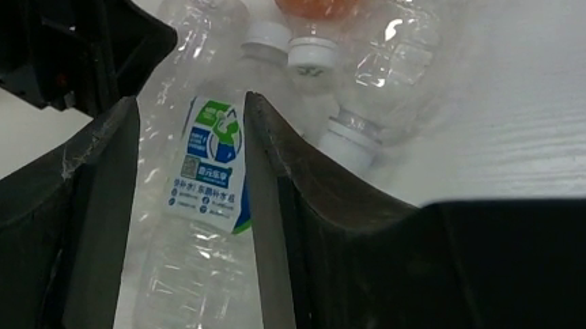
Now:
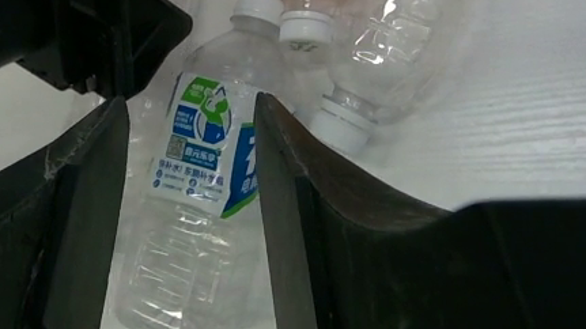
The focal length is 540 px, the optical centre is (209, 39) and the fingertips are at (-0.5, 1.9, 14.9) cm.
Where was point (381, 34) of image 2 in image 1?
[381, 58]
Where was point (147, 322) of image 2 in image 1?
out of view
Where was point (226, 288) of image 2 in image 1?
[237, 306]
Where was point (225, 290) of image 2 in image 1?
[236, 307]
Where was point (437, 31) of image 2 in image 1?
[437, 56]
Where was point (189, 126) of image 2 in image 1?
[202, 147]
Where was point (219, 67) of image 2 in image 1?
[230, 91]
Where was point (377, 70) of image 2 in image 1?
[380, 92]
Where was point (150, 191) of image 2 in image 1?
[165, 209]
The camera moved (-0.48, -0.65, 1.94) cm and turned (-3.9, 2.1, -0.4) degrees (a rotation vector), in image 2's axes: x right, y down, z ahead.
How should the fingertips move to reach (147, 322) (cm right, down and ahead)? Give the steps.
In image 1: out of view, so can't triangulate
Depth ≈ 27.4 cm
Right of the camera ≈ -3.2 cm
Down from the camera ≈ 14.5 cm
From the fingertips = (right, down, depth) - fingertips = (-3.2, 14.5, 27.4) - (-0.5, 1.9, 14.9) = (-2.7, 12.6, 12.5) cm
Would closing now pinch that exact spot? no
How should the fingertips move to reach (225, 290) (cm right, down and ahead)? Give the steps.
In image 1: (236, 307)
Lens distortion: small
With the camera's turn undone = (236, 307) rotated by (3.9, -2.1, 0.4) degrees = (214, 262)
Disparity in y = 262 - 290 = -28 px
Pixels from centre = 262 - 39 = 223 px
Depth = (focal length × move down - pixels from centre × move ahead) / disparity = (540 × (-0.65) - 223 × 1.94) / (-28) = (-351 - 432.62) / (-28) = -783.62 / (-28) = 28.0 cm
Right of the camera = (x - centre x) × depth / focal length = (225 - 209) × 28.0 / 540 = 0.8 cm
Down from the camera = (y - centre y) × depth / focal length = (290 - 39) × 28.0 / 540 = 13.0 cm
From the fingertips = (right, down, depth) - fingertips = (0.8, 13.0, 28.0) - (-0.5, 1.9, 14.9) = (1.3, 11.1, 13.1) cm
Would closing now pinch that exact spot? no
